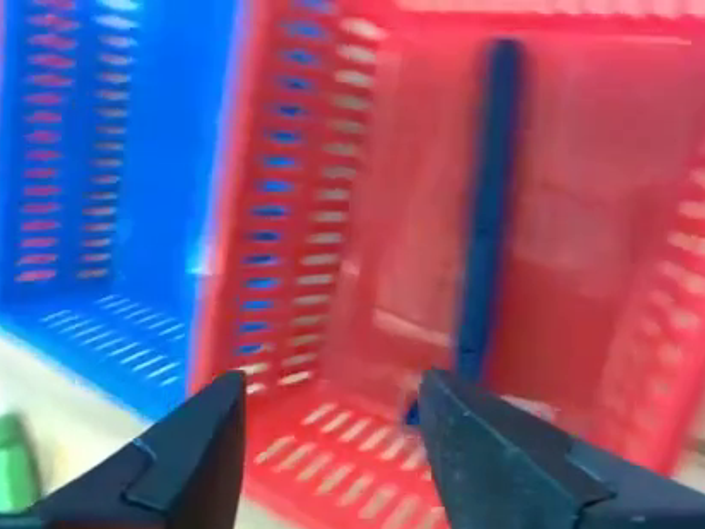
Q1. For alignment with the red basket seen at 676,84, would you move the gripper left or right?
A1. To line up with the red basket seen at 676,84, the gripper must shift right.

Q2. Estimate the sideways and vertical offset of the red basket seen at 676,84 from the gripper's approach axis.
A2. The alignment correction needed for the red basket seen at 676,84 in gripper coordinates is 8.3 cm right and 5.9 cm up.

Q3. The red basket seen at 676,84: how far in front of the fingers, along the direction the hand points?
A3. Along the gripper's pointing direction, the red basket seen at 676,84 lies ahead of the fingertips by 4.8 cm.

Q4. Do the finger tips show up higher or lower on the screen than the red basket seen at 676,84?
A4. In the 2D image, the finger tips appear lower than the red basket seen at 676,84.

